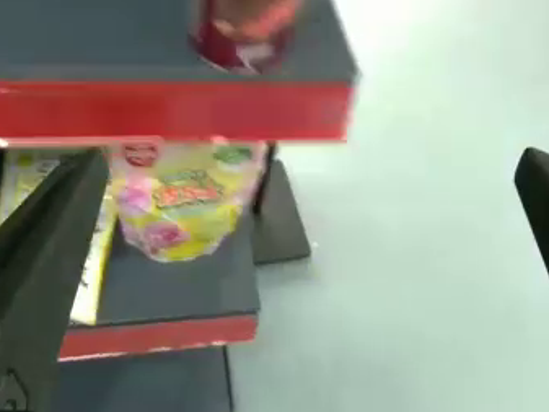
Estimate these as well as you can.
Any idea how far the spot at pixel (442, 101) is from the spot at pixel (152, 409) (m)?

roughly 1.27 meters

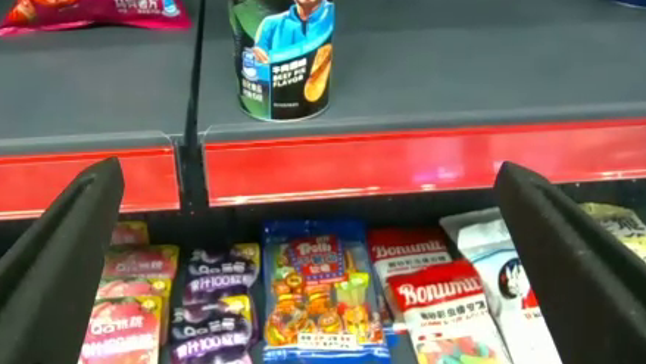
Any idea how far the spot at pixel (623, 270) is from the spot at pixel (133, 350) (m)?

roughly 0.61 meters

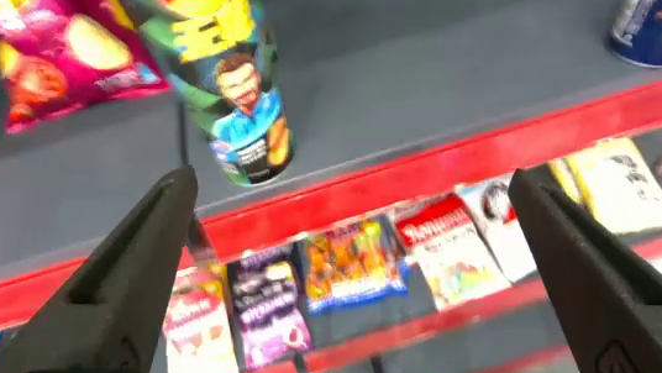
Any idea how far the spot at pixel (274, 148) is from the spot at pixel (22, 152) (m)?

roughly 0.28 meters

